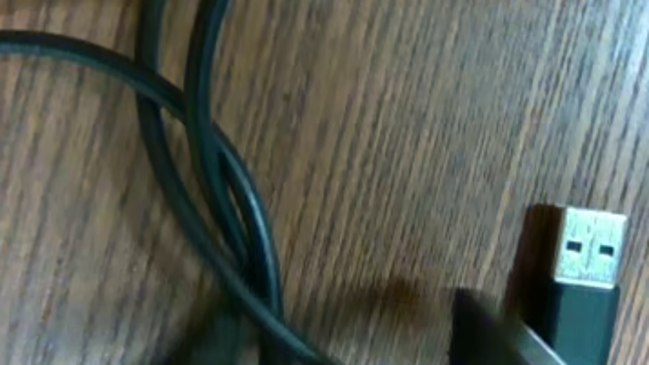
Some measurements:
[request] Find the depth of the silver USB plug. Tell me briefly.
[reply] The z-distance from the camera to the silver USB plug is 102 mm.
[request] Not the length, the width: how wide is the silver USB plug? Tell me briefly.
[reply] The silver USB plug has a width of 12 mm.
